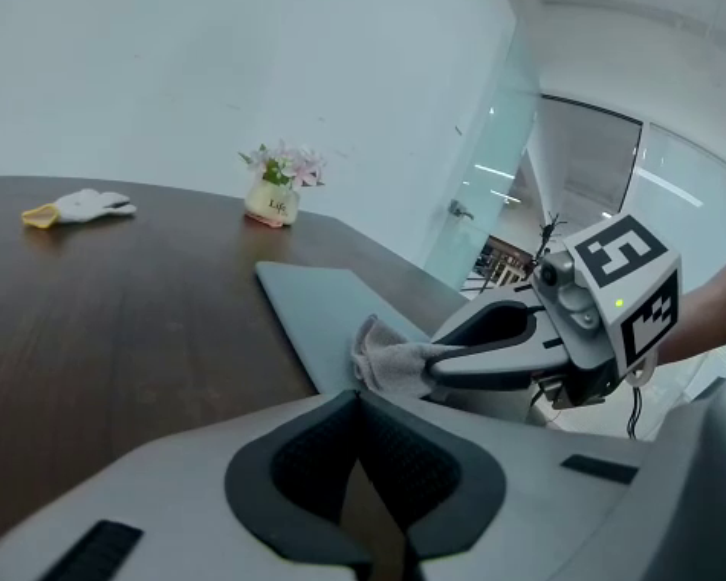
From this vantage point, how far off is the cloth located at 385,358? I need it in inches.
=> 6.6 inches
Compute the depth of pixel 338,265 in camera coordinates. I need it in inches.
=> 16.5 inches
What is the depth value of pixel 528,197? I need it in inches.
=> 129.7 inches
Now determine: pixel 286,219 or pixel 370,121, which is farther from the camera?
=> Pixel 370,121
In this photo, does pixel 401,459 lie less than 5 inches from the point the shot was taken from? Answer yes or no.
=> Yes
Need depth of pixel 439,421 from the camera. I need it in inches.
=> 3.1 inches
